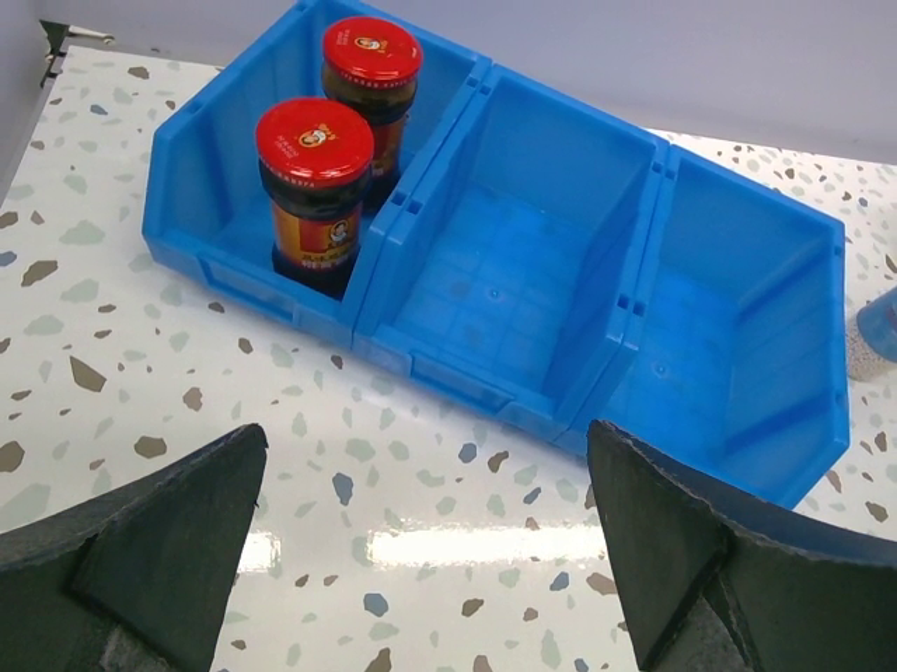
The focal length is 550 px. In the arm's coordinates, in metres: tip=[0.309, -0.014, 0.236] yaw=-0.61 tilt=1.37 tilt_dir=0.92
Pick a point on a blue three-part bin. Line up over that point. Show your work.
Blue three-part bin: at (562, 272)
Spot straight below the gripper: (368, 557)
Error right in the image ≈ 0.151 m
Error up in the image ≈ 0.239 m
Image right, in the arm's axes = (cos(yaw), sin(yaw)) = (cos(-0.61), sin(-0.61)) = (0.820, -0.573)
Image up, in the arm's axes = (-sin(yaw), cos(yaw)) = (0.573, 0.820)
Move = error right × image right + error up × image up = 0.151 × (0.820, -0.573) + 0.239 × (0.573, 0.820) = (0.261, 0.109) m
New position = tip + move = (0.309, -0.014) + (0.261, 0.109) = (0.570, 0.095) m
Length of the move = √(0.261² + 0.109²) = 0.283 m
Lined up before the move (within 0.02 m)? 0.283 ≥ 0.02, so no
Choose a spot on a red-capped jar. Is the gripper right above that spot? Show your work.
Red-capped jar: at (316, 143)
Spot straight below the gripper: (368, 557)
Error right in the image ≈ -0.054 m
Error up in the image ≈ 0.198 m
Image right, in the arm's axes = (cos(yaw), sin(yaw)) = (cos(-0.61), sin(-0.61)) = (0.820, -0.573)
Image up, in the arm's axes = (-sin(yaw), cos(yaw)) = (0.573, 0.820)
Move = error right × image right + error up × image up = -0.054 × (0.820, -0.573) + 0.198 × (0.573, 0.820) = (0.069, 0.193) m
New position = tip + move = (0.309, -0.014) + (0.069, 0.193) = (0.378, 0.179) m
Length of the move = √(0.069² + 0.193²) = 0.205 m
Lined up (within 0.02 m)? 0.205 ≥ 0.02, so no
